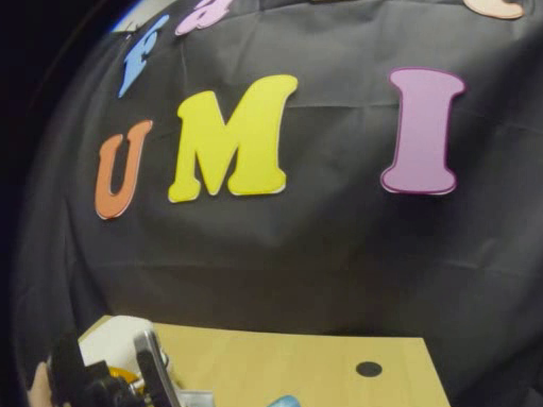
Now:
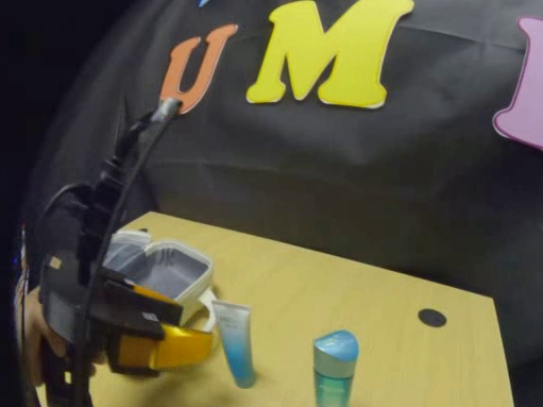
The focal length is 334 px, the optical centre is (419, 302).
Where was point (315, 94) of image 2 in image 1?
[225, 187]
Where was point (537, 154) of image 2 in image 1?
[427, 198]
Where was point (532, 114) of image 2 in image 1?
[415, 164]
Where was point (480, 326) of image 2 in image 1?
[415, 366]
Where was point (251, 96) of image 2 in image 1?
[172, 195]
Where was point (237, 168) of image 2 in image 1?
[166, 263]
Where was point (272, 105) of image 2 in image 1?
[191, 203]
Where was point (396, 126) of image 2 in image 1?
[299, 206]
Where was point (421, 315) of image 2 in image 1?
[358, 368]
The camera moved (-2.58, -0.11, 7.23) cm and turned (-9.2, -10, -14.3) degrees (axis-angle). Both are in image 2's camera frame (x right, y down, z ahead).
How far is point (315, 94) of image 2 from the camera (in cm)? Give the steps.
Match in image 1: (225, 187)
Lens distortion: too large to triangulate
Depth by eye ≈ 51.6 cm
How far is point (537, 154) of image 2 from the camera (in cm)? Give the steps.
Match in image 1: (427, 198)
Lens distortion: too large to triangulate
Depth by eye ≈ 56.5 cm
